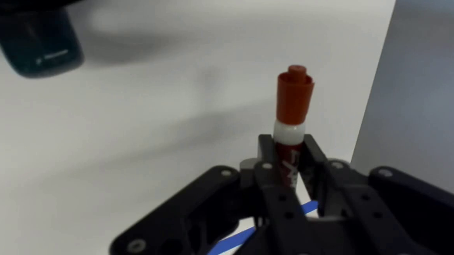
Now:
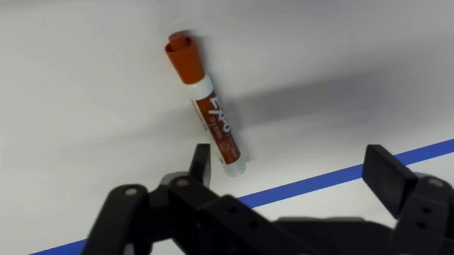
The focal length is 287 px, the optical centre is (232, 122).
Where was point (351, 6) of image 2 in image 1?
[207, 129]
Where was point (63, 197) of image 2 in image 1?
out of view
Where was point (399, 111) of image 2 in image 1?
hidden
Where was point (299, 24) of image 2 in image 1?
[171, 142]
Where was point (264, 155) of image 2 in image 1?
hidden
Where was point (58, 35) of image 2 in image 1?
out of view
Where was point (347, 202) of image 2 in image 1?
out of view
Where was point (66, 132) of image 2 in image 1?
out of view
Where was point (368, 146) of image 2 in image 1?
on the gripper
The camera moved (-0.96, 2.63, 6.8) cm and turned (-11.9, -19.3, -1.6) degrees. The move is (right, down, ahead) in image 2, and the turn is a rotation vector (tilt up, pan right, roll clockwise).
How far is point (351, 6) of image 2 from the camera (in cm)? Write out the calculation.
Match in image 1: (207, 129)
Lens distortion: small
Corrected for the turn = (207, 129) rotated by (11.9, 19.3, 1.6) degrees = (307, 68)
Parallax in y = 68 - 6 = 62 px
Pixels from centre = 68 - 122 = -54 px
Depth = (focal length * move down - pixels from centre * move ahead) / parallax = (287 * 2.63 - (-54) * 6.8) / 62 = (754.81 - (-367.2)) / 62 = 1122.01 / 62 = 18.1 cm
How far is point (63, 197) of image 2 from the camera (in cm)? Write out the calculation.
Match in image 1: out of view, so can't triangulate
Depth by eye: about 22.8 cm
